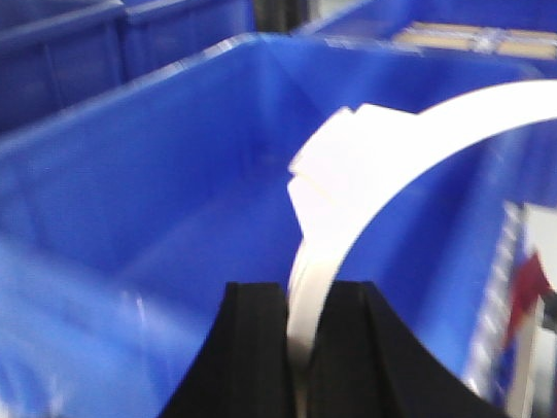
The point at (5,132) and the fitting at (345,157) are 0.613 metres apart.
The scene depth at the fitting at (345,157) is 0.110 metres.
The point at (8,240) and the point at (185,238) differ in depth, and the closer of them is the point at (8,240).
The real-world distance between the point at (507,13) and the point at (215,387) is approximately 0.986 metres.
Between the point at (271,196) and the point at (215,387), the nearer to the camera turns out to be the point at (215,387).
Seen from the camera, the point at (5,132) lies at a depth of 0.618 metres.
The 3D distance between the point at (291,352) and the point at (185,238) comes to 0.448 metres.
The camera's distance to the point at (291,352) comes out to 0.101 metres.
